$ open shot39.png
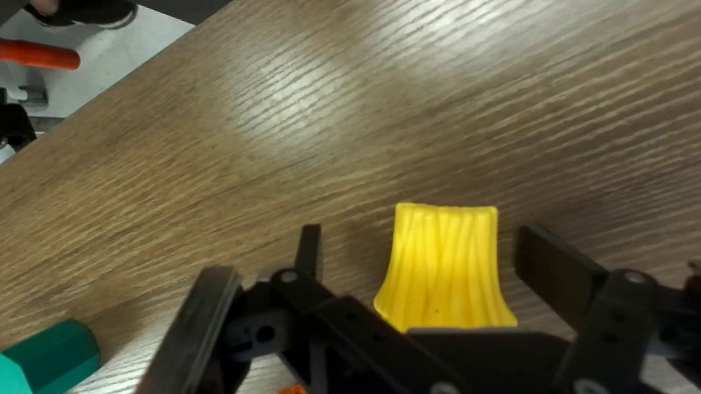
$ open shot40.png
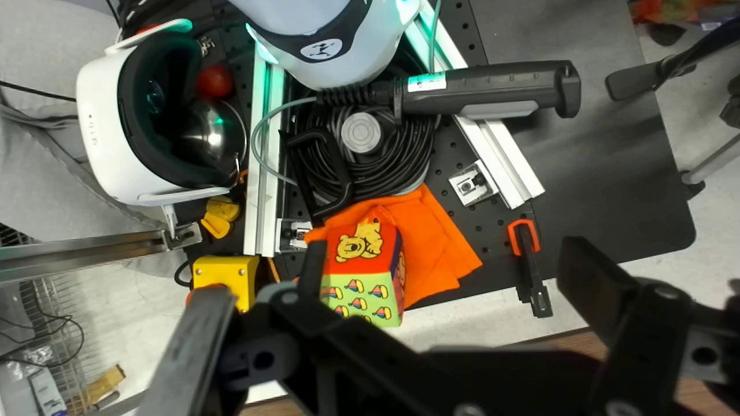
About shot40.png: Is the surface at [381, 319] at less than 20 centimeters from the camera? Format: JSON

{"value": false}

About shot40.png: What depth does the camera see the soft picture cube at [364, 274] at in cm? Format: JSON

{"value_cm": 41.8}

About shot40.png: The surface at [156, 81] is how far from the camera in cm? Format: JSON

{"value_cm": 43.7}

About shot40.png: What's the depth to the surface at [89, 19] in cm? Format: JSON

{"value_cm": 61.1}

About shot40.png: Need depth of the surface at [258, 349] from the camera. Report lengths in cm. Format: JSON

{"value_cm": 11.2}

